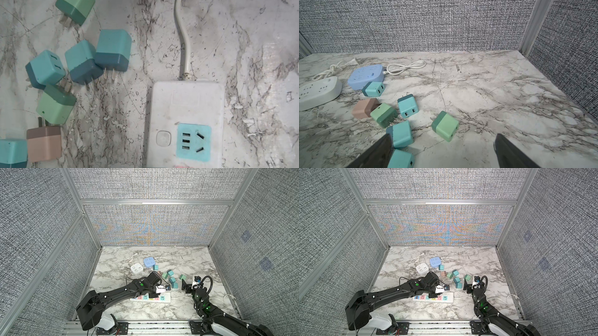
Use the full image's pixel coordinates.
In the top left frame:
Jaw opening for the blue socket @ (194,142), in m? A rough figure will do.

Approx. 0.03 m.

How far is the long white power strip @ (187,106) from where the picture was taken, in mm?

Approx. 168 mm.

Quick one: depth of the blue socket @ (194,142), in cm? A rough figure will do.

Approx. 16 cm.

